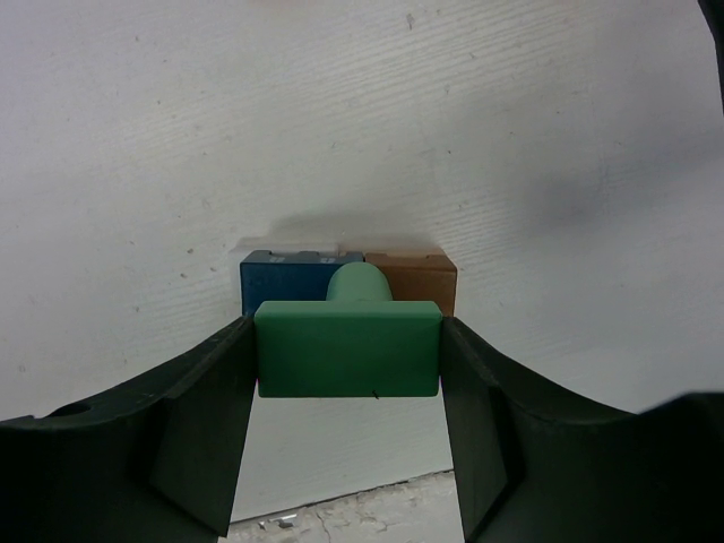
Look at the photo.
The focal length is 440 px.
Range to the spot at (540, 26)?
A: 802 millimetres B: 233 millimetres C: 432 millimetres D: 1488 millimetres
B

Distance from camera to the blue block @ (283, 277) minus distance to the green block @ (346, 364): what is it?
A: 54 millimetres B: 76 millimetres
B

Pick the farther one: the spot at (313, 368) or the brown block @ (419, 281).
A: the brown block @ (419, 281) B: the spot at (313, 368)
A

